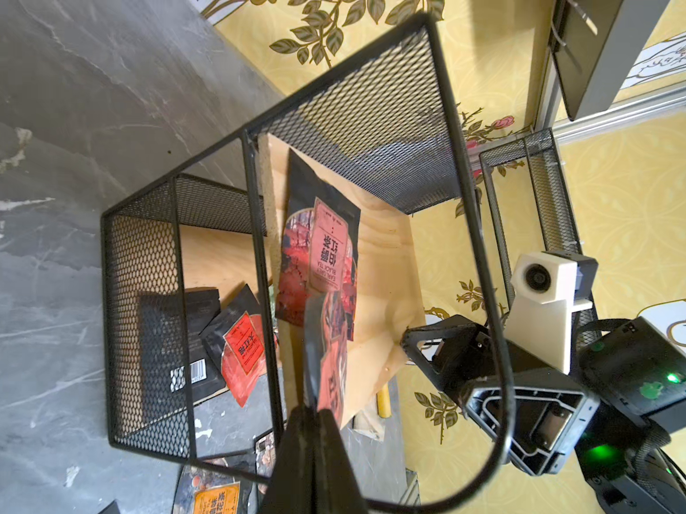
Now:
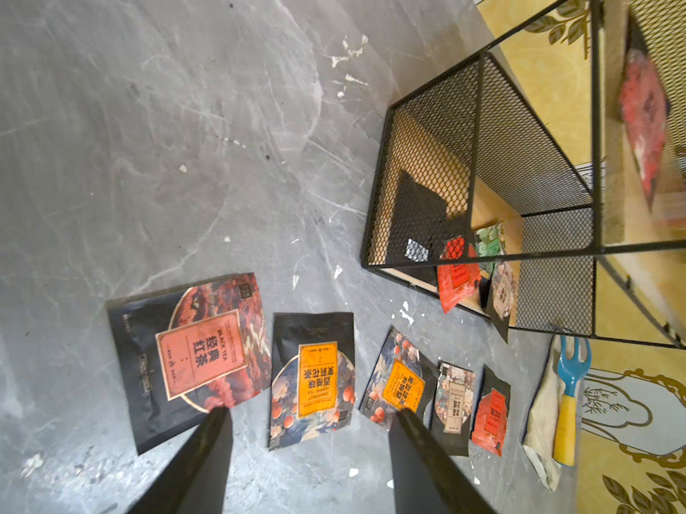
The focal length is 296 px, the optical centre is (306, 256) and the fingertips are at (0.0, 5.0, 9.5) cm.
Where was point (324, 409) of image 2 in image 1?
out of view
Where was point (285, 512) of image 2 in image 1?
out of view
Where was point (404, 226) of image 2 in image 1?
[159, 362]
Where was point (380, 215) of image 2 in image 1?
[120, 367]
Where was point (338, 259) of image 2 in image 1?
[68, 459]
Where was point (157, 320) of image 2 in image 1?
out of view
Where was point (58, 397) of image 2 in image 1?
out of view
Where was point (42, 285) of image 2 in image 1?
out of view
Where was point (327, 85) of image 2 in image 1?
out of view
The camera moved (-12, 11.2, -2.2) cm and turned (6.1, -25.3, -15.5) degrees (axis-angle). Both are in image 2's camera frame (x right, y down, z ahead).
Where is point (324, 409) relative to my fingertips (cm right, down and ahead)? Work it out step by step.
Same point in image 1: out of view, so can't triangulate
Depth ≈ 24.0 cm
Right of the camera ≈ 1.5 cm
Down from the camera ≈ 11.6 cm
From the fingertips = (right, down, depth) - fingertips = (1.5, 11.6, 24.0) - (0.0, 5.0, 9.5) = (1.5, 6.6, 14.5) cm
If I closed now, would that point be between the fingertips? no
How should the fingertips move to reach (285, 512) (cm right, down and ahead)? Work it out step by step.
Same point in image 1: out of view, so can't triangulate
Depth ≈ 22.0 cm
Right of the camera ≈ -1.6 cm
Down from the camera ≈ 17.8 cm
From the fingertips = (right, down, depth) - fingertips = (-1.6, 17.8, 22.0) - (0.0, 5.0, 9.5) = (-1.6, 12.8, 12.5) cm
If I closed now, would that point be between the fingertips? no
